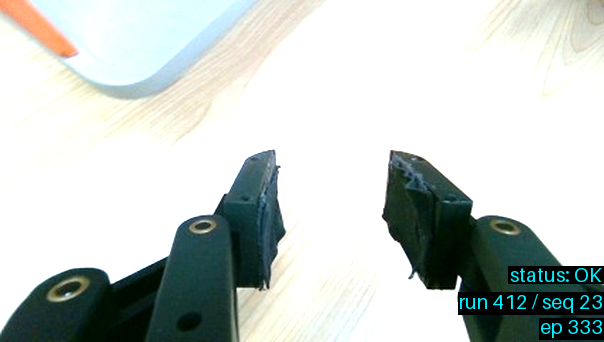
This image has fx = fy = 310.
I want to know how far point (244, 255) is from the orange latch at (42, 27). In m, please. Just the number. 0.123
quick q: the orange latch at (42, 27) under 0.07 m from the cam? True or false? False.
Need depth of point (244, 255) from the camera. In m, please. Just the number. 0.076
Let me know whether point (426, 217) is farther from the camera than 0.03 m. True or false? True.
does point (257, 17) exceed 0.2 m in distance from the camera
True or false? False.
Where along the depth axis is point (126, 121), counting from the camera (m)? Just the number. 0.137
